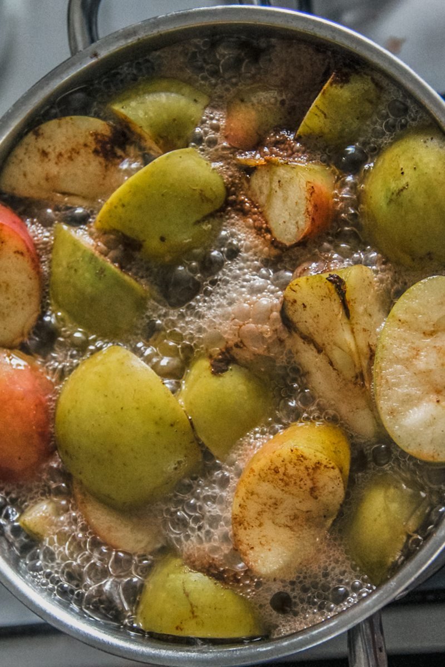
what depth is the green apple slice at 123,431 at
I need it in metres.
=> 0.437
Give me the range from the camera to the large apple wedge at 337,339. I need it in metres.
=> 0.430
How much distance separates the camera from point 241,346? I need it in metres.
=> 0.453
